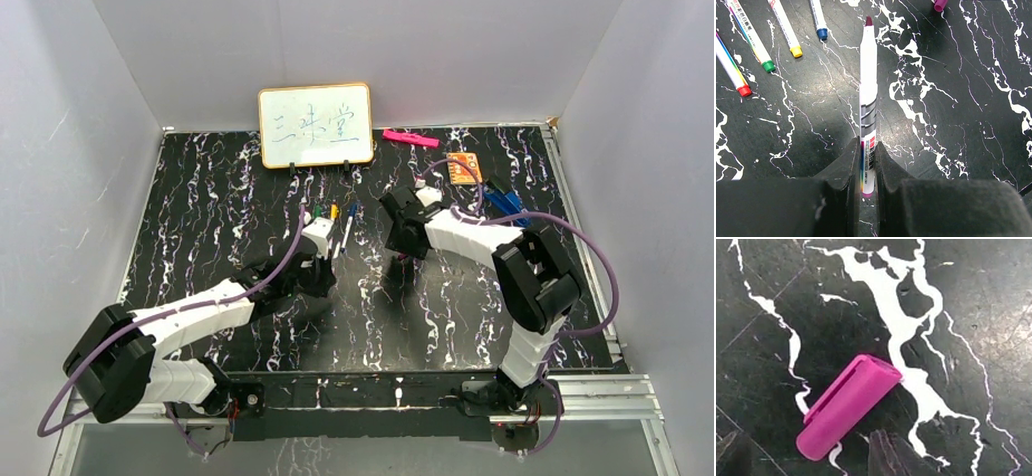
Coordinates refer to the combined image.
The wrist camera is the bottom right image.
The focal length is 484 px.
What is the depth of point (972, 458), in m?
0.165
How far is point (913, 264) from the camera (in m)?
0.144
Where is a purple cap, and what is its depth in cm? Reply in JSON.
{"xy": [848, 404], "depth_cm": 15.3}
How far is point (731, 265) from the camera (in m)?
0.151
